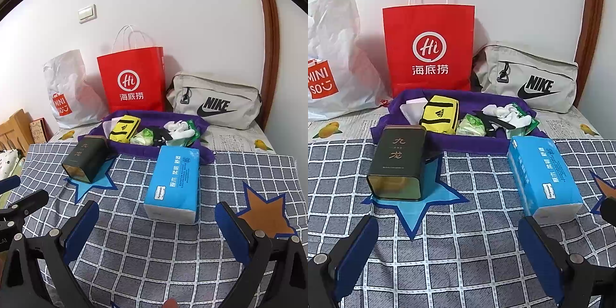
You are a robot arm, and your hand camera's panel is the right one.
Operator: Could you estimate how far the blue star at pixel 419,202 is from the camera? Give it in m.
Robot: Close to 0.307 m.
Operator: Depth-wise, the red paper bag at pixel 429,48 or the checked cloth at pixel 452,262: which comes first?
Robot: The checked cloth, it seems.
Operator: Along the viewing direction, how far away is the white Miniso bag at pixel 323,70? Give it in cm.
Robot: Maybe 34.7 cm.
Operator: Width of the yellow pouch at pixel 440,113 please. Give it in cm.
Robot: Maybe 7.7 cm.
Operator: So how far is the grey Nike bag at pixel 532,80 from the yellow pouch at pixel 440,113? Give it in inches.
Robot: roughly 11.7 in
